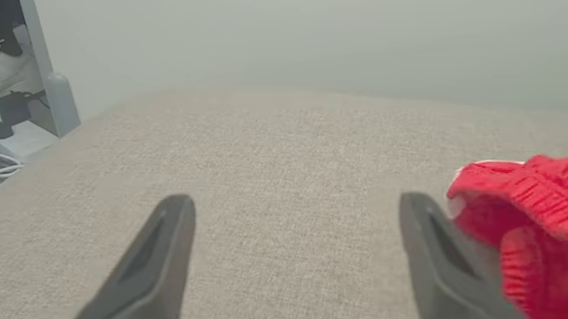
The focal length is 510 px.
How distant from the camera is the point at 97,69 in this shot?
823 millimetres

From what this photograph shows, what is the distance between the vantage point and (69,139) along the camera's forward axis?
44.0 cm

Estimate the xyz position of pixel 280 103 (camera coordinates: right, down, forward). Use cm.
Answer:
(-0.2, -4.8, 45.3)

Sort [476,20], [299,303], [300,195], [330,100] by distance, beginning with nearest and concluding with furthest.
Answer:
[299,303], [300,195], [330,100], [476,20]

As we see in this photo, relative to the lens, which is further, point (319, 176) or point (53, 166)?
point (53, 166)

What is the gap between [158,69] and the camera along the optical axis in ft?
2.610

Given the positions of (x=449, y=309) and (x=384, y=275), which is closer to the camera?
(x=449, y=309)

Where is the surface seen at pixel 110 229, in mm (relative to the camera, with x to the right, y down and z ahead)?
(-99, 40, 299)

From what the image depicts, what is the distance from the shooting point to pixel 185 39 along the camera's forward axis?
0.757 meters

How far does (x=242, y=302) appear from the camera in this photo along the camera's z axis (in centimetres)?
24.2

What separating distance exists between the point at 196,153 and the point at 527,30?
18.87 inches

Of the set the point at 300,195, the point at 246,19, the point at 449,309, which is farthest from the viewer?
the point at 246,19

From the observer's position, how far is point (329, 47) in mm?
710

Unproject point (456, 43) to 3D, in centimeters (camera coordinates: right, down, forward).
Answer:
(22.5, -15.1, 66.5)

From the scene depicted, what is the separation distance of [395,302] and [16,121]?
1200mm

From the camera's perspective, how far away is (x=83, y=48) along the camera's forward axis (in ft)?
2.649

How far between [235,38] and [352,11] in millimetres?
169

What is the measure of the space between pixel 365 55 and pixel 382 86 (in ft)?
0.166

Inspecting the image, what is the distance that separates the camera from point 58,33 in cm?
80.4

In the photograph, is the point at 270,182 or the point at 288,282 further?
the point at 270,182

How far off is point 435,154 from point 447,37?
370 millimetres

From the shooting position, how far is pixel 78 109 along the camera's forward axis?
2.865 ft

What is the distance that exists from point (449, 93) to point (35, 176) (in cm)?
53.0
